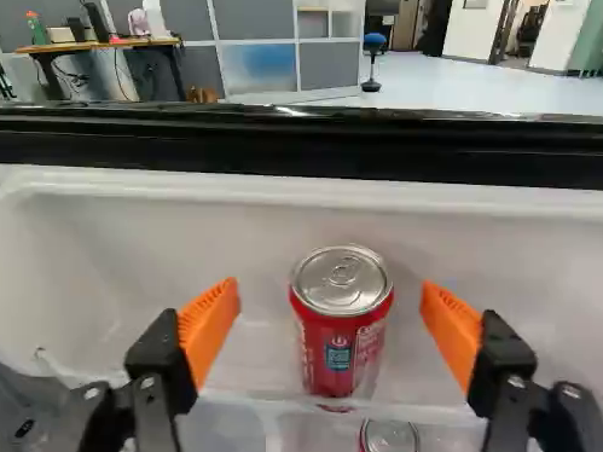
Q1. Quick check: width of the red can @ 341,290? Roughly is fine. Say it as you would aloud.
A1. four centimetres

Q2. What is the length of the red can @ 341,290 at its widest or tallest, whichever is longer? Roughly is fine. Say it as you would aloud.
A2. nine centimetres

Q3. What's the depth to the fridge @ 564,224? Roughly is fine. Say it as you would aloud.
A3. fifteen centimetres

